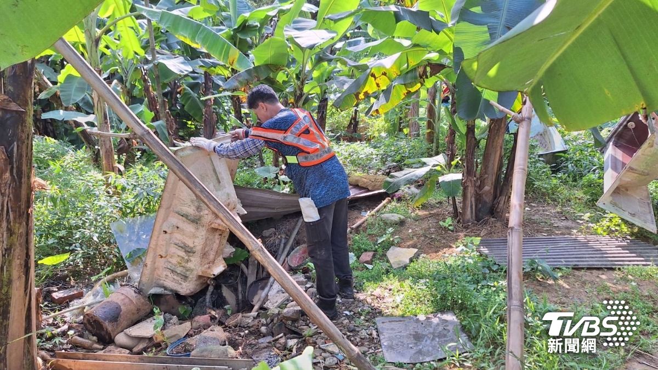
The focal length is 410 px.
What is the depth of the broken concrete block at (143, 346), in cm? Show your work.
Edges: (132, 353), (152, 337)
Real size: about 18.5 cm
Apparent size = sqrt((152 - 132)^2 + (353 - 337)^2) = 26 px
Depth = focal length * real size / apparent size = 410 * 18.5 / 26 = 291.7 cm
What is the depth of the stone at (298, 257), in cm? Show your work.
Edges: (287, 264), (307, 250)
Real size: about 23.8 cm
Apparent size = sqrt((307 - 287)^2 + (264 - 250)^2) = 24 px
Depth = focal length * real size / apparent size = 410 * 23.8 / 24 = 406.6 cm
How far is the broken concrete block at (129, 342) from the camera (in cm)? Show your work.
Edges: (114, 337), (137, 345)
Real size: about 16.9 cm
Apparent size = sqrt((137 - 114)^2 + (345 - 337)^2) = 24 px
Depth = focal length * real size / apparent size = 410 * 16.9 / 24 = 288.7 cm
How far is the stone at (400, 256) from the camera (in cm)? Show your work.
Edges: (386, 254), (417, 254)
Real size: about 29.7 cm
Apparent size = 417 - 386 = 31 px
Depth = focal length * real size / apparent size = 410 * 29.7 / 31 = 392.8 cm
